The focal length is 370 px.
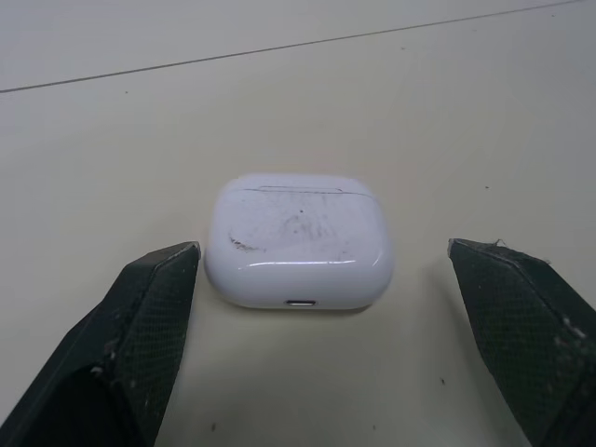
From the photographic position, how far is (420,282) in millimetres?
111

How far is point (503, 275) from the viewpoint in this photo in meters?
0.074

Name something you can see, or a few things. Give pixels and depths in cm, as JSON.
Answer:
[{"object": "earbud case", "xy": [298, 240], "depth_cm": 9.5}]

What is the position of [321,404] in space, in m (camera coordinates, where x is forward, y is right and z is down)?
(0.088, 0.005, 0.044)

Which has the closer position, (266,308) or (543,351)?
(543,351)

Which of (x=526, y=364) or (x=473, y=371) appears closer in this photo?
(x=526, y=364)

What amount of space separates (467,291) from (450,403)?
0.028 m

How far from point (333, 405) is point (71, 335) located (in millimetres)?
60

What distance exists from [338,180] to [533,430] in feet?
0.249

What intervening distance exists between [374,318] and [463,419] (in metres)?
0.031

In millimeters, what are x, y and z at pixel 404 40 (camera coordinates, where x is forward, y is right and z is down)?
(225, 65, -113)

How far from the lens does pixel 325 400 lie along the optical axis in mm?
89

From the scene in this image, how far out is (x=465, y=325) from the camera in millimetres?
103

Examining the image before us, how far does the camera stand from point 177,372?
8.4cm

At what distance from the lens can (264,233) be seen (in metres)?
0.096

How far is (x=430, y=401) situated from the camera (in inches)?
3.51

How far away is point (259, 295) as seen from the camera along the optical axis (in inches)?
3.61
